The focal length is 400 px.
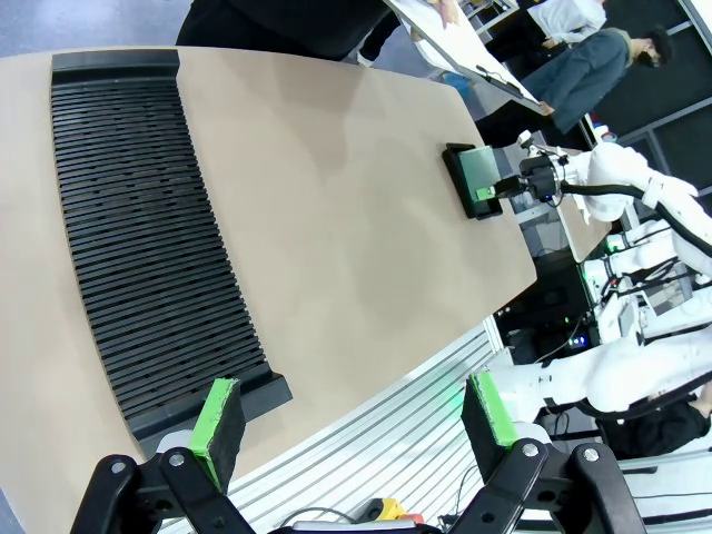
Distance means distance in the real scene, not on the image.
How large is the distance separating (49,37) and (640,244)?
8.896 ft

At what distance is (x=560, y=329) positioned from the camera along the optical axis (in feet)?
6.74

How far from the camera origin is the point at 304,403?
492mm

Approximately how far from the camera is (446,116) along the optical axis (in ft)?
3.12

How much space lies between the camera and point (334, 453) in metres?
0.67

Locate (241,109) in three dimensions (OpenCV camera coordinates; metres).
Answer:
(-0.171, -0.245, 0.555)

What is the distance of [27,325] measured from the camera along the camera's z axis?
0.30 metres

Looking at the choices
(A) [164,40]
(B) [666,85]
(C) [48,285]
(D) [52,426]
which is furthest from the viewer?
(B) [666,85]

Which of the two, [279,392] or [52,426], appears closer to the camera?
[52,426]

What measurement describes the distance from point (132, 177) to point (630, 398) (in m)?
0.98

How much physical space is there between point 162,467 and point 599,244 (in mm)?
2576

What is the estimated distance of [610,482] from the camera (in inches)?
2.99

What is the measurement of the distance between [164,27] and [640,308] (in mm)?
3354

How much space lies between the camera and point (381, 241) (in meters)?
0.67

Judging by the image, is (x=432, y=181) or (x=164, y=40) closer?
(x=432, y=181)

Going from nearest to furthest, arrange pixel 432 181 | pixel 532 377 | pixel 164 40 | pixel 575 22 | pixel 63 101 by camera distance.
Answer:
pixel 63 101
pixel 432 181
pixel 532 377
pixel 164 40
pixel 575 22

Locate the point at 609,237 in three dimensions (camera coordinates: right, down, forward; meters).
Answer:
(1.680, -0.235, 2.306)

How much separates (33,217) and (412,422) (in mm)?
756

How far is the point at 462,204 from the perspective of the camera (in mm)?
870

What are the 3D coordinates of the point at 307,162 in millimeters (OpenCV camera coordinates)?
(-75, -172, 611)

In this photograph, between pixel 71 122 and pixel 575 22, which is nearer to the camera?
pixel 71 122

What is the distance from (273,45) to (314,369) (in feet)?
1.90

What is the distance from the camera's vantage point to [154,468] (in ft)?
0.31
